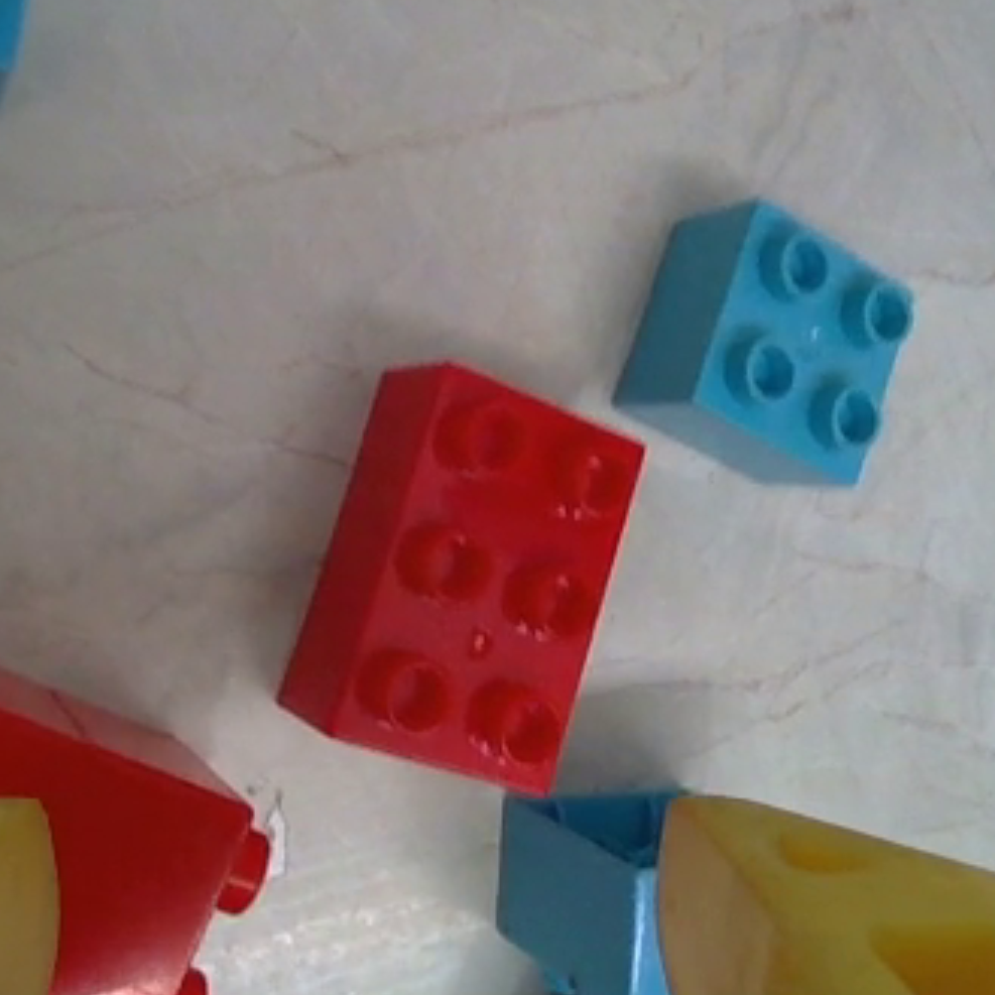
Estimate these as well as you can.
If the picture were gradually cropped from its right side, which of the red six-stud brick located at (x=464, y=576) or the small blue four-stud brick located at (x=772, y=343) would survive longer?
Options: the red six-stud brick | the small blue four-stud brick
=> the red six-stud brick
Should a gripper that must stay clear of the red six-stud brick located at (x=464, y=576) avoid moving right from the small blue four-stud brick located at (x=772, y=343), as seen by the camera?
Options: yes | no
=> no
